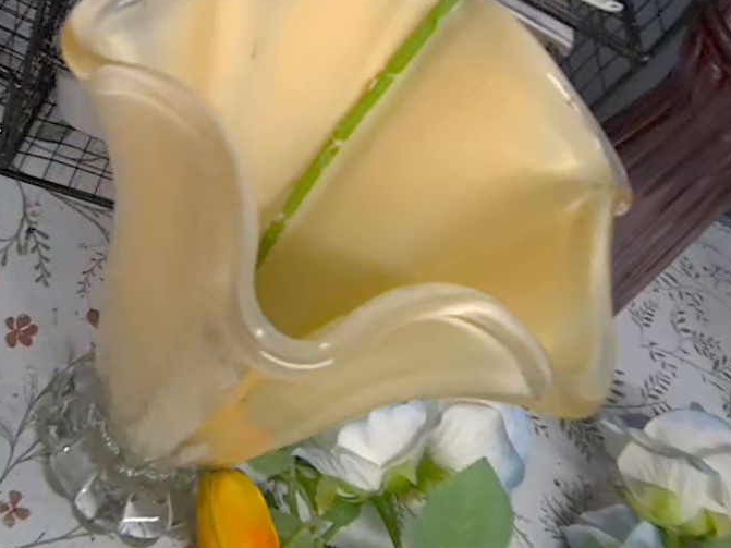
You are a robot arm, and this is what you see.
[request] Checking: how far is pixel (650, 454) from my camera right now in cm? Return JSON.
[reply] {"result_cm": 40.3}
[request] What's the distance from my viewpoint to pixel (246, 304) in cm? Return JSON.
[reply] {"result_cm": 13.2}
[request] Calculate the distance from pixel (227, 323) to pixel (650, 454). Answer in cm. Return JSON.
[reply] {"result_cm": 32.2}
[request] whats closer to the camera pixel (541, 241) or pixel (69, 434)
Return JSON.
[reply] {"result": "pixel (541, 241)"}
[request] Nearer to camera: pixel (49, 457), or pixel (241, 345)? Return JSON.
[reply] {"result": "pixel (241, 345)"}
